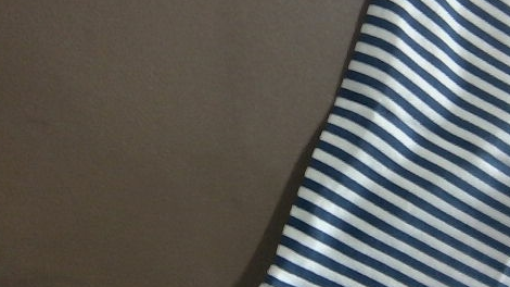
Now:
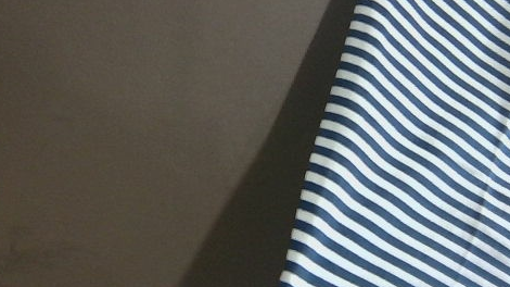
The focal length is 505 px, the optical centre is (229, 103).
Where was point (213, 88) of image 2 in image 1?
[218, 81]
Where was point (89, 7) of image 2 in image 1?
out of view
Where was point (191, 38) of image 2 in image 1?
[192, 23]
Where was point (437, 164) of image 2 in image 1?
[474, 162]
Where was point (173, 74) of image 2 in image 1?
[171, 65]
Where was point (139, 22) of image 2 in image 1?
[131, 5]
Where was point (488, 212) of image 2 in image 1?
out of view
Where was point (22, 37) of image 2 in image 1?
out of view
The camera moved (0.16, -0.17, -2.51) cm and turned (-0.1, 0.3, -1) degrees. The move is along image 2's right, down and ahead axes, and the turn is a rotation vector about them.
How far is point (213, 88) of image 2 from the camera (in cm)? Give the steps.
In image 1: (218, 81)
Lens distortion: small
Without the rotation = (218, 81) rotated by (0.1, -0.3, 1) degrees = (216, 80)
Parallax in y = 80 − 88 = -8 px, too small to triangulate
Depth ≈ 18.1 cm
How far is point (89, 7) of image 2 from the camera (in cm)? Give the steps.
In image 1: out of view, so can't triangulate
Depth ≈ 17.1 cm
